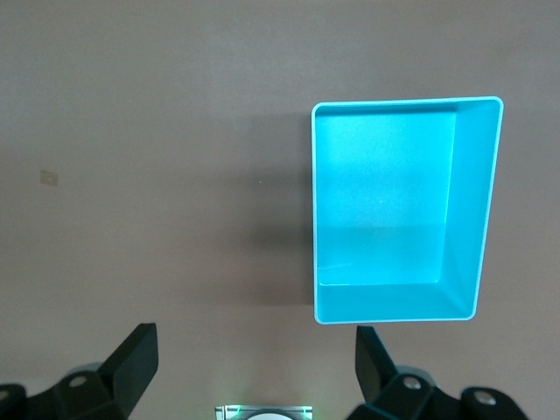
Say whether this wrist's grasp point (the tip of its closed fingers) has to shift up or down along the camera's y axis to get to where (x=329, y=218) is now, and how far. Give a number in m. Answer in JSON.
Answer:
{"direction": "up", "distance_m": 0.048}

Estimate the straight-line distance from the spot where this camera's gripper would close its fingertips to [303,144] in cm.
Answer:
41.3

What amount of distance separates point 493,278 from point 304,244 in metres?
0.343

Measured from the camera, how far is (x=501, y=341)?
628 millimetres

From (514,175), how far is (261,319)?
496 millimetres

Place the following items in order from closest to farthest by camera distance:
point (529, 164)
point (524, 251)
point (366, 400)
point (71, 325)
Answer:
point (366, 400) → point (529, 164) → point (524, 251) → point (71, 325)

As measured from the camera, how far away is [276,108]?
52.5cm

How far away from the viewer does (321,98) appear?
51.9 cm

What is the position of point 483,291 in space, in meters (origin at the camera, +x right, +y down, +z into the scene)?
(0.360, 0.144, 0.601)

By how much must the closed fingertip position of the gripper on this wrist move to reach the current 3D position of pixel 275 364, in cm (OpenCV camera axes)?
(-0.3, 23.6, 48.8)

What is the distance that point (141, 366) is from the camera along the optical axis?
0.436ft

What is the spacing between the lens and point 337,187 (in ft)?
1.824

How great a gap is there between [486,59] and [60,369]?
36.77 inches

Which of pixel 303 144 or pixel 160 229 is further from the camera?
pixel 160 229

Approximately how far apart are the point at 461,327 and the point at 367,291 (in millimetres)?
204

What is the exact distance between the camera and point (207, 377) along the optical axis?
0.663m

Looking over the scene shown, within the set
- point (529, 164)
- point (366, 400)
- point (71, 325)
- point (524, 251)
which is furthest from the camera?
point (71, 325)

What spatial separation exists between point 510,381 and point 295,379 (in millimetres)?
419

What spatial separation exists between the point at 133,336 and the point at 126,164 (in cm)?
47.7

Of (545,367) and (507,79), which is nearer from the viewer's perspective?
(507,79)

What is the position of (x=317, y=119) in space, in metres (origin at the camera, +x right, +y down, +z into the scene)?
(0.054, -0.143, 0.527)

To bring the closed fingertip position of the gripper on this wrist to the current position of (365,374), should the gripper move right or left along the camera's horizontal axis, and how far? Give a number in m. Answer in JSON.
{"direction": "right", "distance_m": 0.043}

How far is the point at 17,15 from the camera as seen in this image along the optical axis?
1.625ft

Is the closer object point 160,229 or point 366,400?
point 366,400

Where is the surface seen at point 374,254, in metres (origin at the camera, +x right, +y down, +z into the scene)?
(0.160, 0.074, 0.586)

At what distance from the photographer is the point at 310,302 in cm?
61.4

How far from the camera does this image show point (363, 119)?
0.526 m
